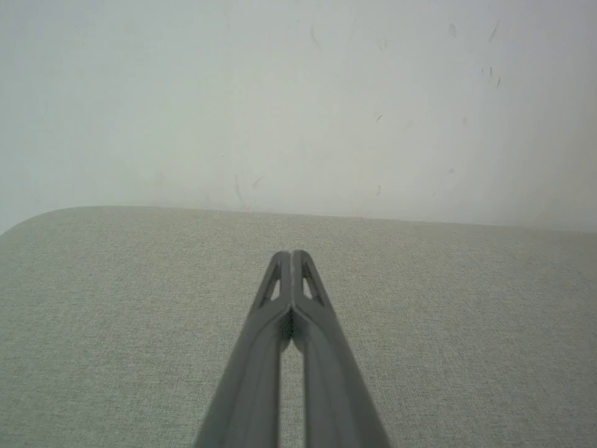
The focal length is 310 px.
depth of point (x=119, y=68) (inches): 18
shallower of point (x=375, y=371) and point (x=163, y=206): point (x=375, y=371)
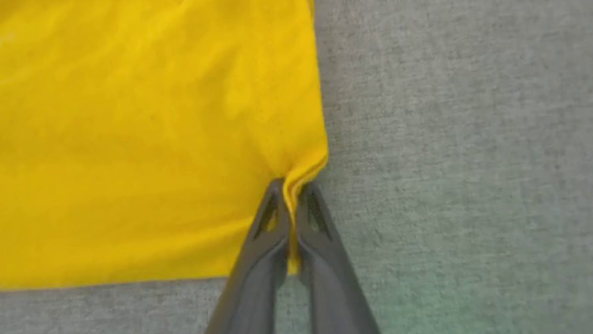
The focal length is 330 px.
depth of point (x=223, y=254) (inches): 4
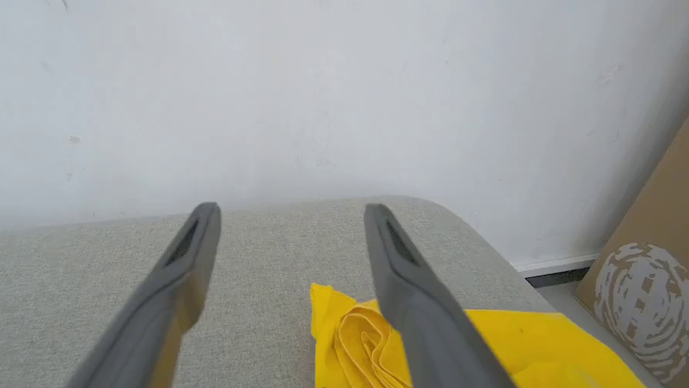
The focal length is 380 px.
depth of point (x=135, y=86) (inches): 16
